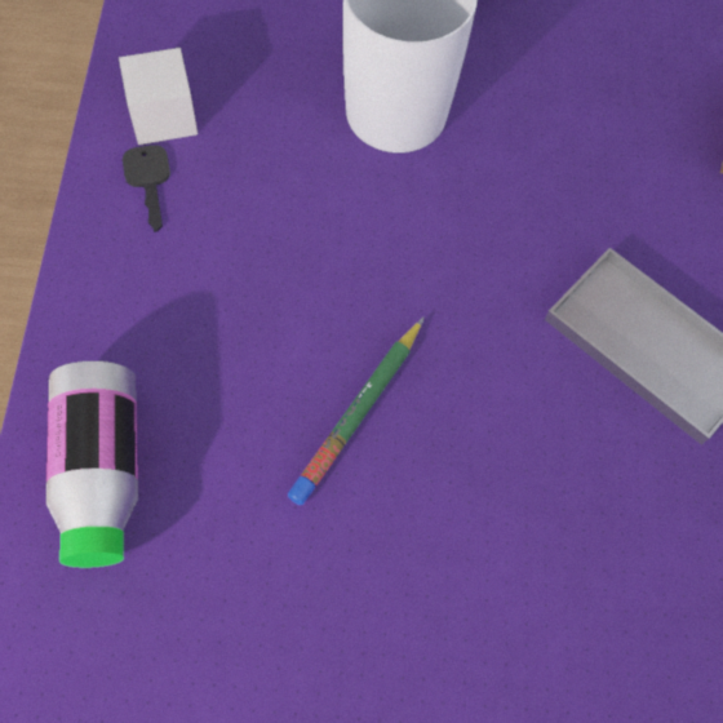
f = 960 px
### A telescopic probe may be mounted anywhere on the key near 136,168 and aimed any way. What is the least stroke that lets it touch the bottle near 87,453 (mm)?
approximately 103mm

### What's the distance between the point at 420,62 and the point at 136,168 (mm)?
approximately 187mm

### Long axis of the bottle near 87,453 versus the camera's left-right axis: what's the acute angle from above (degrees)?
approximately 84°

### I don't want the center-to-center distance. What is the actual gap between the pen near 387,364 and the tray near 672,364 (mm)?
approximately 71mm

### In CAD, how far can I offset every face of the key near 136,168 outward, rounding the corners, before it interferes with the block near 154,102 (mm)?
approximately 5mm

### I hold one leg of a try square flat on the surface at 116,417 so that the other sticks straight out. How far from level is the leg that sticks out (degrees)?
approximately 46°

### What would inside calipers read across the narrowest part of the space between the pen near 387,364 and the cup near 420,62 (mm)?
approximately 119mm

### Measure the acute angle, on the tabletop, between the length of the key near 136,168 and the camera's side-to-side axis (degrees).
approximately 78°

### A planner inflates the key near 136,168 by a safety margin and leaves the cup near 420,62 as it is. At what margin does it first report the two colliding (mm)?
approximately 116mm

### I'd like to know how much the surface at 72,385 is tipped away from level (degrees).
approximately 15°

